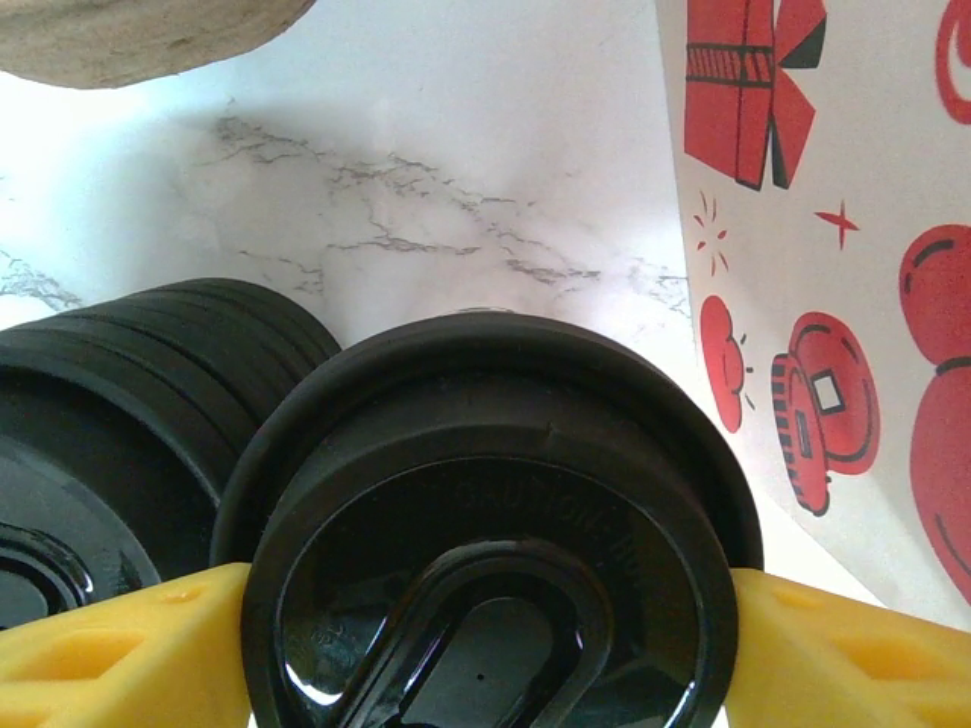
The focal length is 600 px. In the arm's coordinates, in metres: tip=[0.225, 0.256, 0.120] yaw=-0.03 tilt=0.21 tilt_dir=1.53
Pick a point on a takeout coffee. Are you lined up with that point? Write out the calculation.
Takeout coffee: at (493, 455)
Going straight down, the gripper lands at: (489, 599)
Error right in the image ≈ 0.000 m
Error up in the image ≈ 0.030 m
Image right, in the arm's axes = (cos(yaw), sin(yaw)) = (cos(-0.03), sin(-0.03)) = (1.000, -0.030)
Image up, in the arm's axes = (-sin(yaw), cos(yaw)) = (0.030, 1.000)
Move = error right * image right + error up * image up = 0.000 * (1.000, -0.030) + 0.030 * (0.030, 1.000) = (0.001, 0.030) m
Target = tip + move = (0.225, 0.256) + (0.001, 0.030) = (0.226, 0.286) m
Distance to move = sqrt(0.001^2 + 0.030^2) = 0.030 m
Lined up (within 0.02 m)? 0.030 >= 0.02, so no
